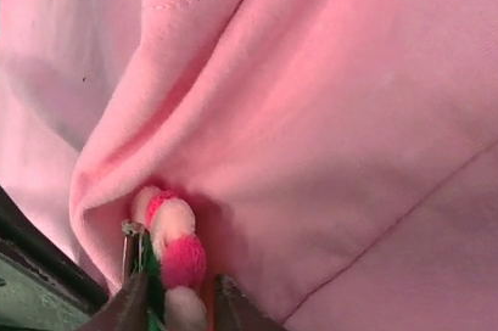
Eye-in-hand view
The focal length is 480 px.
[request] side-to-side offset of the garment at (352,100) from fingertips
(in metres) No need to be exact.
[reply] 0.04 metres to the right
